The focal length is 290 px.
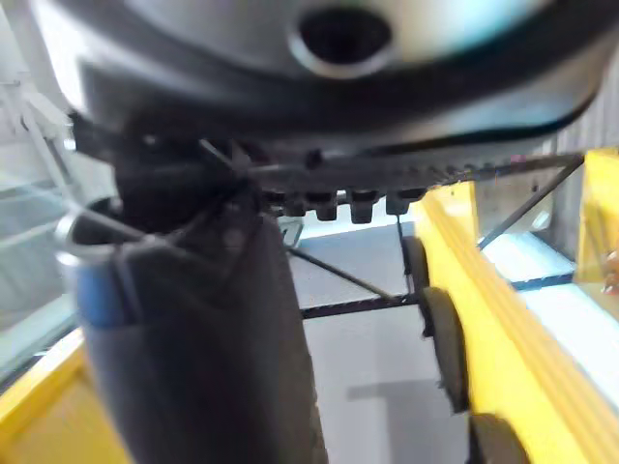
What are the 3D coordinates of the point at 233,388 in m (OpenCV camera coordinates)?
(-0.018, 0.033, 0.063)

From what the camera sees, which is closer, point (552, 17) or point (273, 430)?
point (552, 17)

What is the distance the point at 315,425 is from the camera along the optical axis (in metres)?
0.090

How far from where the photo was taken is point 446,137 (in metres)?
0.062

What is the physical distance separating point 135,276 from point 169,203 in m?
0.018

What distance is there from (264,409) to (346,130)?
66 millimetres

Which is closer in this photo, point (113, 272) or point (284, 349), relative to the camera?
point (113, 272)

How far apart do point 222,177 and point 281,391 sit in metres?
0.055

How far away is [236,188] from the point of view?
64mm

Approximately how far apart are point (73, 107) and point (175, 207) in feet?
0.090

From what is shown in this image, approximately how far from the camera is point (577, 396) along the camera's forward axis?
0.648 ft

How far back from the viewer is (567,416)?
19.3 centimetres

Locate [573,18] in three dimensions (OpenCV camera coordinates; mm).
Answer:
(44, -38, 49)

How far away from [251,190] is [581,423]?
254mm

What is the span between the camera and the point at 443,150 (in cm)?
6.4

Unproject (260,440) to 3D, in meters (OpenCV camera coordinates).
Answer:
(-0.013, 0.049, 0.070)

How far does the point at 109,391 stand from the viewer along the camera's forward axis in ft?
0.186

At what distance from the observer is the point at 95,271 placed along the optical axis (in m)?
0.049

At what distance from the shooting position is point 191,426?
0.201 ft

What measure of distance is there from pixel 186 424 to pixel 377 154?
70 millimetres
